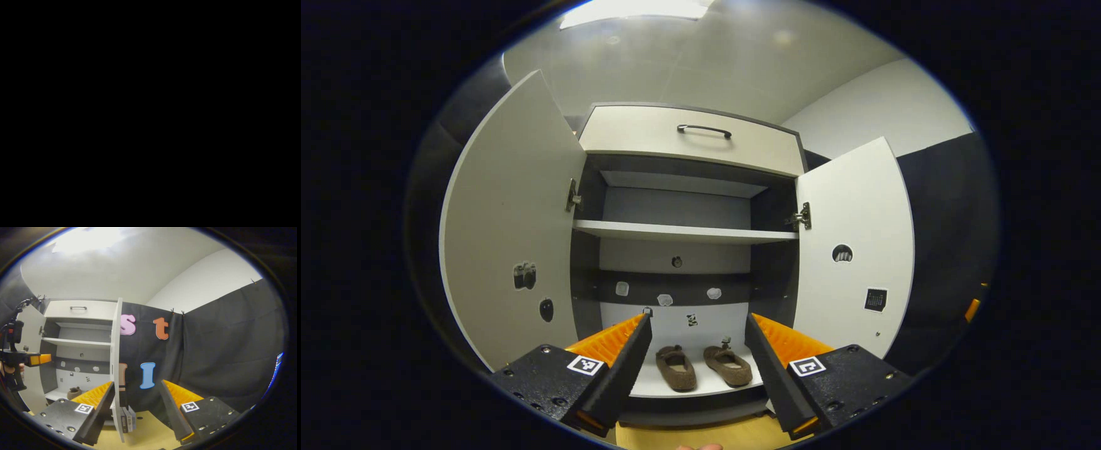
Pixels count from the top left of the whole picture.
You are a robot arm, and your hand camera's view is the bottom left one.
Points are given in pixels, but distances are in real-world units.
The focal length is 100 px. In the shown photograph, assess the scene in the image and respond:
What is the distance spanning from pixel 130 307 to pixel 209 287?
52.00 inches

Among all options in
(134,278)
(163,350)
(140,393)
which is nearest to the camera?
(140,393)

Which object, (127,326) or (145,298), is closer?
(127,326)

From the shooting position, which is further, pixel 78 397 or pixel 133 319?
pixel 133 319

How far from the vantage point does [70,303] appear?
49.1 cm

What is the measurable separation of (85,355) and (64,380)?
0.345 meters

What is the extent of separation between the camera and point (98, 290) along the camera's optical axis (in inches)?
89.42

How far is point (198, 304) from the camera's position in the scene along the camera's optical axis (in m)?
1.366

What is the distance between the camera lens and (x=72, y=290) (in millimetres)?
1890

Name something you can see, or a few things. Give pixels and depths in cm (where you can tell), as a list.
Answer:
- yellow-wood floor (148,428)
- black cloth backdrop (216,350): 82.3 cm

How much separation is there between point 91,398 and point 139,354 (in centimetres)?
89.5

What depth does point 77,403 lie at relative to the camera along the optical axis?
2.12 inches

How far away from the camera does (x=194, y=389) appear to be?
909 millimetres

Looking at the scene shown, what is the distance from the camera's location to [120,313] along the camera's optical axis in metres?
0.342

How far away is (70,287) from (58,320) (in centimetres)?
245.6

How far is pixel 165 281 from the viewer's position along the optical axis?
7.163 ft

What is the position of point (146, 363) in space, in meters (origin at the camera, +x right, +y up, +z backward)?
(-0.020, -0.290, -0.973)

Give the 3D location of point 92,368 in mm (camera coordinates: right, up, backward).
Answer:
(-454, -283, -691)
